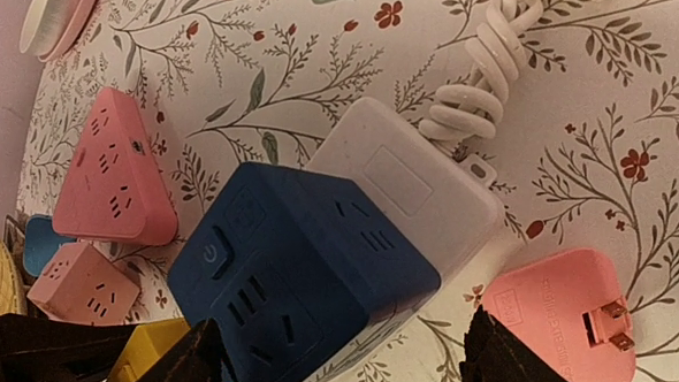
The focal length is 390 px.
Input: Which is horizontally closer to the image's left edge, the blue cube plug or the pink cube socket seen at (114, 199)?
Output: the pink cube socket
Input: If the camera image were flipped horizontally, on which side of the blue cube plug would the pink cube socket appear, right or left?
Output: right
Input: Does the pink cube socket fail to be farther from the lens than the blue cube plug?
Output: no
Input: With view-space z negative in front of the camera, would the blue cube plug or the pink cube socket have a z of greater magnitude? Answer the pink cube socket or the blue cube plug.
Output: the pink cube socket
